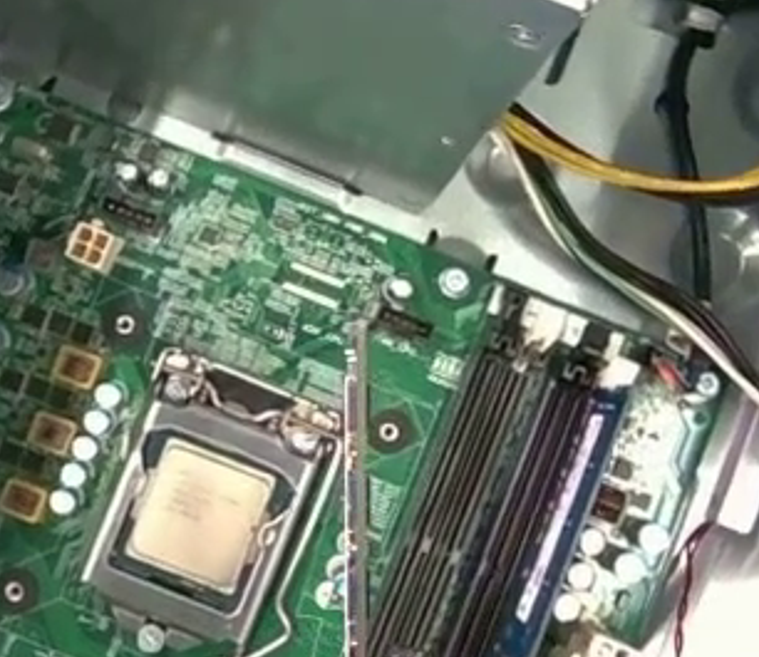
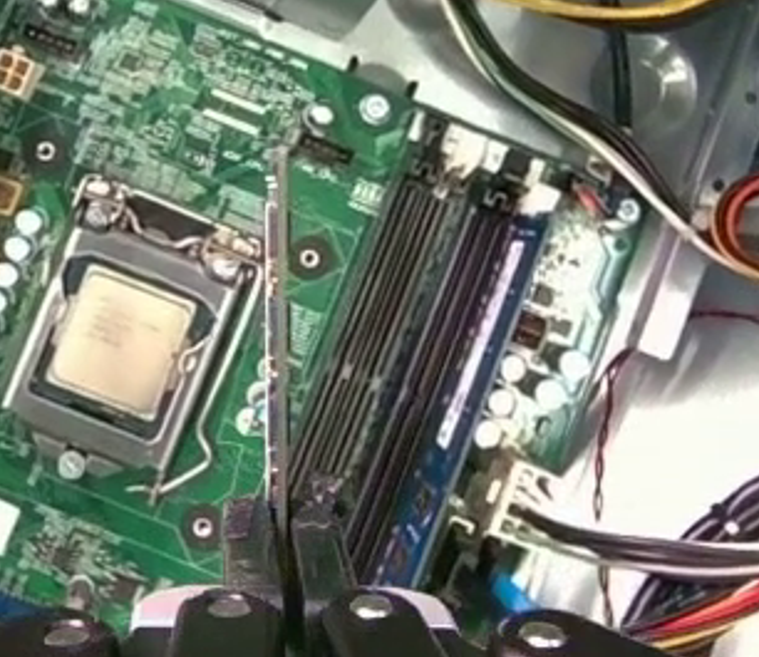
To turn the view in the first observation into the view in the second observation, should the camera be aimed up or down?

down

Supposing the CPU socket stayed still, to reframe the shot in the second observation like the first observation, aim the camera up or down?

up

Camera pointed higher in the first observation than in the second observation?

yes

